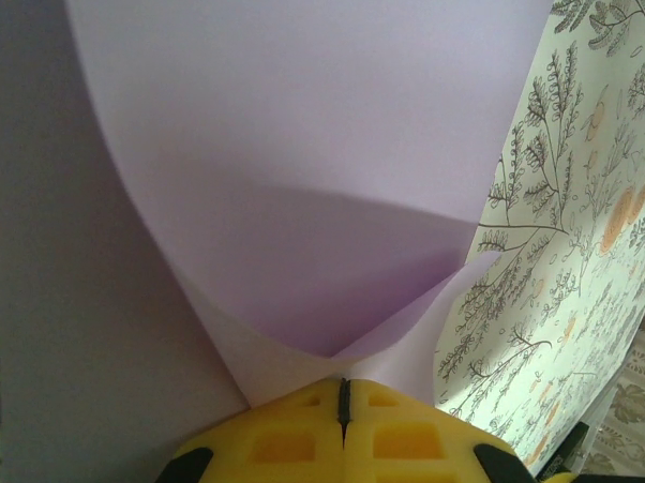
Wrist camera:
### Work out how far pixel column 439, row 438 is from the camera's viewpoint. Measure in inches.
2.6 in

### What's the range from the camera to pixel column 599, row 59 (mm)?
129 mm

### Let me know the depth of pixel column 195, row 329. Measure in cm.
6.3 cm

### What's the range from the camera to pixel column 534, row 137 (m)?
0.117 m

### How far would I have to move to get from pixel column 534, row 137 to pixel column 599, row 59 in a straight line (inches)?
1.6 in

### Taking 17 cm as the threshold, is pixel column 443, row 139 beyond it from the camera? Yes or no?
no

